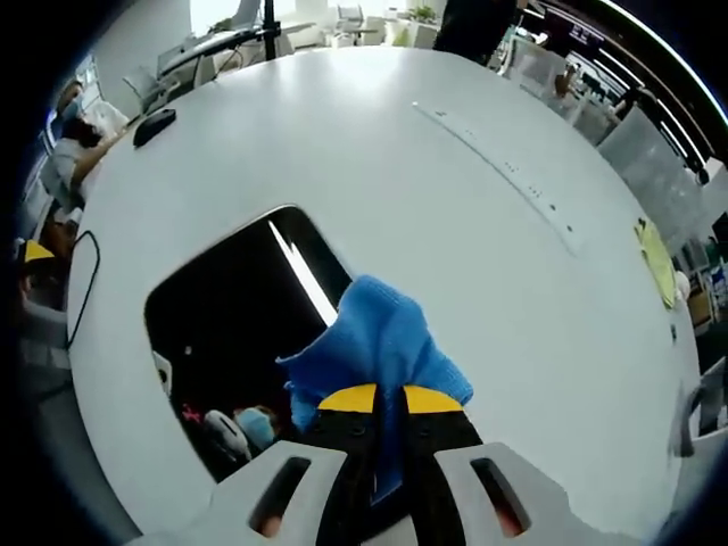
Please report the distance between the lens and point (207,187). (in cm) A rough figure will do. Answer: 18cm
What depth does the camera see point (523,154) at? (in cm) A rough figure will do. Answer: 27cm
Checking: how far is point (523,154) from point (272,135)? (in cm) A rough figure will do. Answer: 34cm
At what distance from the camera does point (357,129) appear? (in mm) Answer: 235mm
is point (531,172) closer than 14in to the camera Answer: yep
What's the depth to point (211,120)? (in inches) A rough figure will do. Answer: 9in
